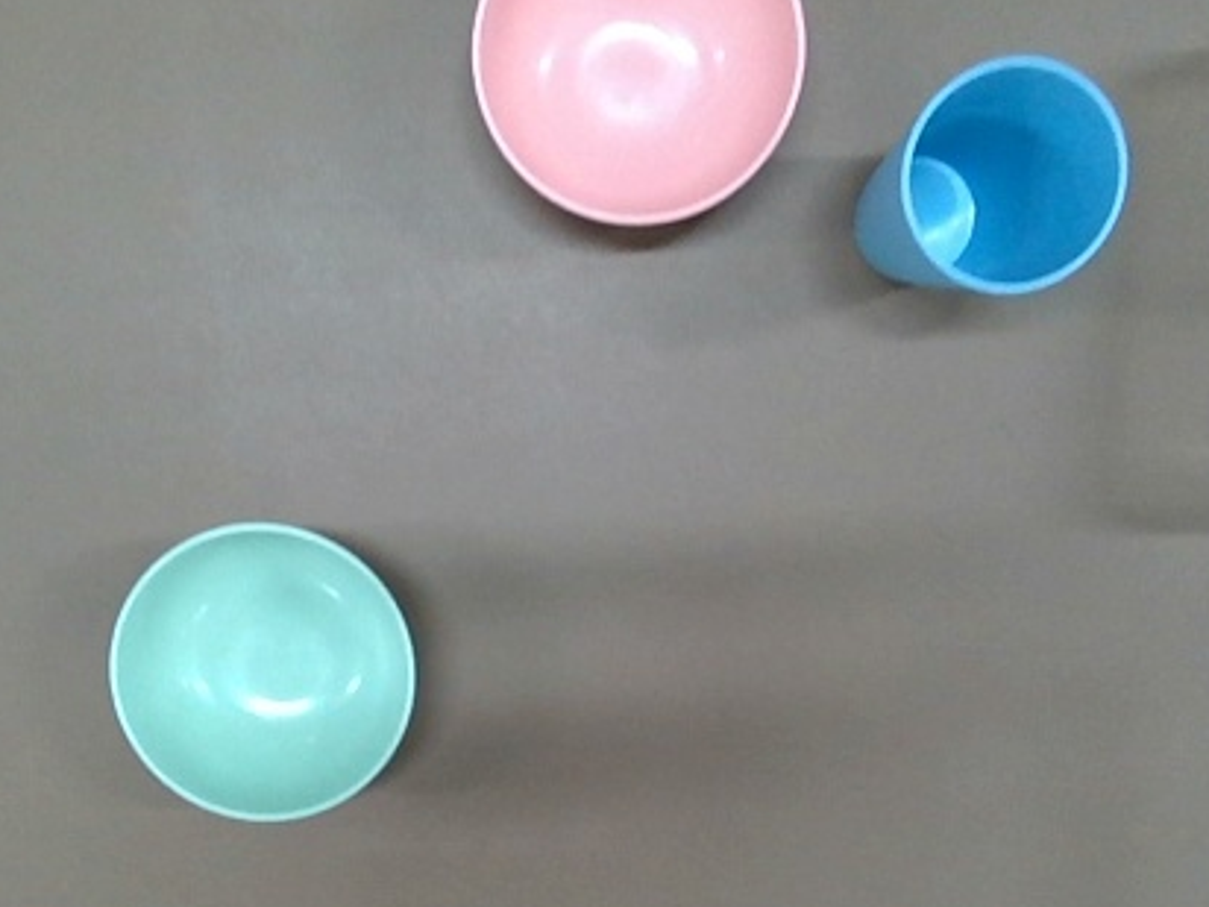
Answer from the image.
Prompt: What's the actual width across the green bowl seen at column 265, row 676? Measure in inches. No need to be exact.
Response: 5

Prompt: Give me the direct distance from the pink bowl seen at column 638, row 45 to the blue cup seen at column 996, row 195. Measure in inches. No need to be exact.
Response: 7

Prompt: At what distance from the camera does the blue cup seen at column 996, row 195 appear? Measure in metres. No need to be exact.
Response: 0.49

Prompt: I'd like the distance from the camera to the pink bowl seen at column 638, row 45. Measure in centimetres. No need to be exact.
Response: 49

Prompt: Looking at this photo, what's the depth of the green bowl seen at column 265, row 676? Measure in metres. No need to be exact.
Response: 0.55

